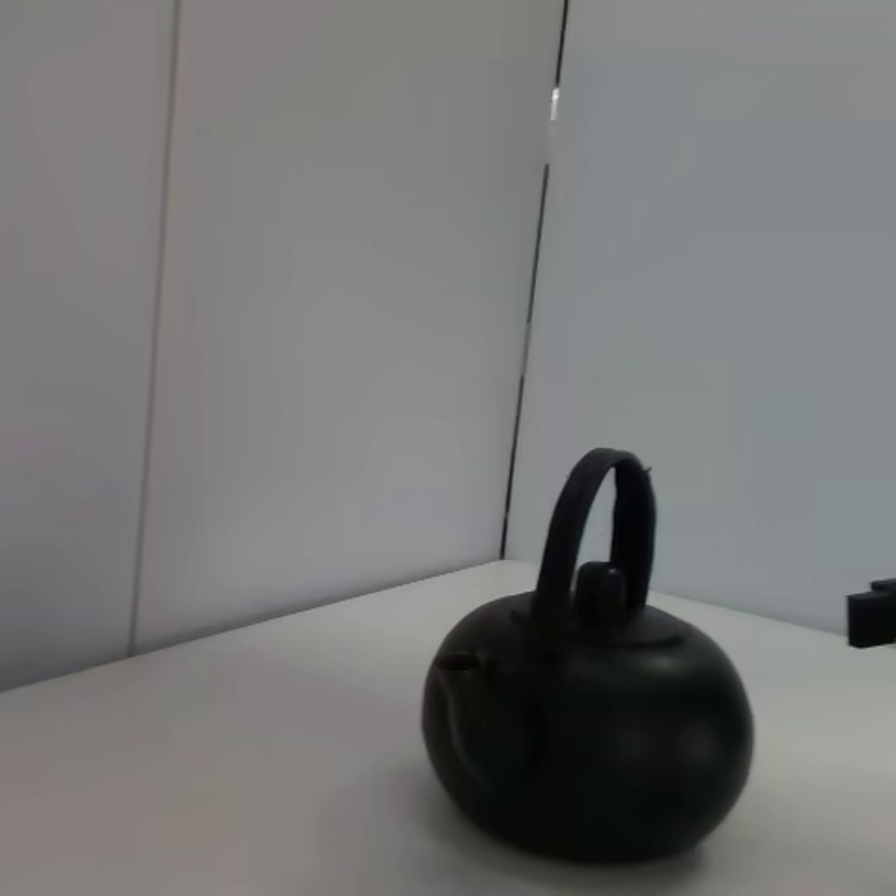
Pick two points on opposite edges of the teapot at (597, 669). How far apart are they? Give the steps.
Physical size ~ 11.8 cm
Edge pixels: (427, 745), (692, 627)
Size in the image = sqrt((692 - 427)**2 + (745 - 627)**2) = 290 px
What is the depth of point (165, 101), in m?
0.595
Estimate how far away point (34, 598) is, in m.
0.580
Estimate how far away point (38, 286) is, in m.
0.549
